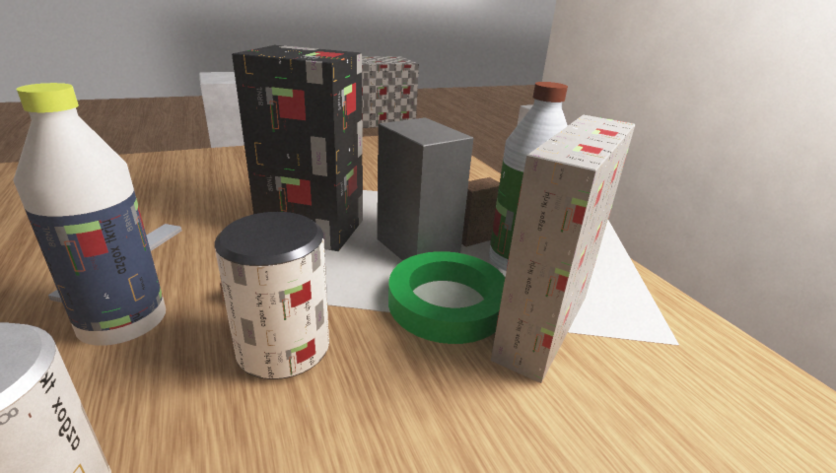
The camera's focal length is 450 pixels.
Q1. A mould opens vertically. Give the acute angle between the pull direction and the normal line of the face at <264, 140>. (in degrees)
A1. 90

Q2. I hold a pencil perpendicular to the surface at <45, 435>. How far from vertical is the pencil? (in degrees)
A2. 90

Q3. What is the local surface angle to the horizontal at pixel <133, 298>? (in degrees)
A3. 90

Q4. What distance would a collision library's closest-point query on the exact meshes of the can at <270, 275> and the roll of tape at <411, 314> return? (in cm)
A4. 6

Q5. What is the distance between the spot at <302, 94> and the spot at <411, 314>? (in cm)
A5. 23

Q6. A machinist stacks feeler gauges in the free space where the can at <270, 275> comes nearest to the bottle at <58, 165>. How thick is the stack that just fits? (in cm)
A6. 8

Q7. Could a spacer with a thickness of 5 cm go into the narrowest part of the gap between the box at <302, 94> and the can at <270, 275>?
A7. yes

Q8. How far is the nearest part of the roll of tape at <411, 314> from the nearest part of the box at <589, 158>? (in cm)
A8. 1

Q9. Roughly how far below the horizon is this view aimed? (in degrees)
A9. 29

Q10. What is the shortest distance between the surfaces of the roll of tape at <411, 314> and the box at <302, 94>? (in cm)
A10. 9

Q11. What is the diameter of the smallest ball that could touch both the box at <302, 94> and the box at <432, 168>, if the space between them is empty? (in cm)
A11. 3

